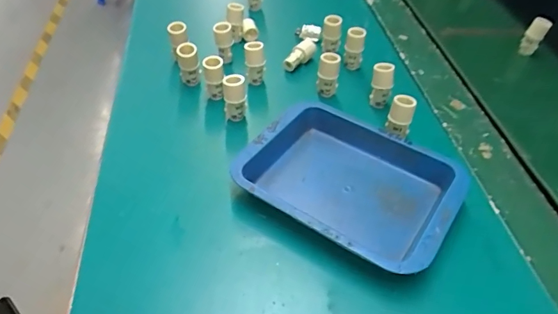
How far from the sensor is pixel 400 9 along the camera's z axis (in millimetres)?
559

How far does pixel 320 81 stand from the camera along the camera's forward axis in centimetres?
41.7

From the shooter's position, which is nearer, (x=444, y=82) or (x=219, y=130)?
(x=219, y=130)

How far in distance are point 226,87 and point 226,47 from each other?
0.09m

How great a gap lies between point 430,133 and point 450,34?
22.0 centimetres

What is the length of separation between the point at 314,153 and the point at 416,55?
0.649ft

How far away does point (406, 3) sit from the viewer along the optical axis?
0.56 meters

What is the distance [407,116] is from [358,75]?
11.8cm

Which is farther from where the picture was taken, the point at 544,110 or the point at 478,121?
the point at 544,110

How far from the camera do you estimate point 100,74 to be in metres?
1.96

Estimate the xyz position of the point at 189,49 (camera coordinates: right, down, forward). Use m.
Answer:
(-0.085, -0.103, 0.411)

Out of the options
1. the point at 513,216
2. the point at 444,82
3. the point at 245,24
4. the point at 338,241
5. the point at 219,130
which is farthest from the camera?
the point at 245,24

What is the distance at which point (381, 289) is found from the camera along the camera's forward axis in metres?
0.27

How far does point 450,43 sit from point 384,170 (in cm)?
28.5

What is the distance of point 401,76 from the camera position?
0.45 metres

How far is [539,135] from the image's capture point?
496 millimetres

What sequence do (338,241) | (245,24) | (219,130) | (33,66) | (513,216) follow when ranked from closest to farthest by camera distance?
(338,241) → (513,216) → (219,130) → (245,24) → (33,66)

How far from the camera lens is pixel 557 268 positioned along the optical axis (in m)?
0.30

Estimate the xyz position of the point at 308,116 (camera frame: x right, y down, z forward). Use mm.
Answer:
(26, -36, 377)

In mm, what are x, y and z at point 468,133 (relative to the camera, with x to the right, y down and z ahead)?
(174, -21, 394)

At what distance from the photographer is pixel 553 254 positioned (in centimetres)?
30.9

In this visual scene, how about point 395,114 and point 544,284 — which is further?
point 395,114

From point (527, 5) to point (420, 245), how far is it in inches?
15.89
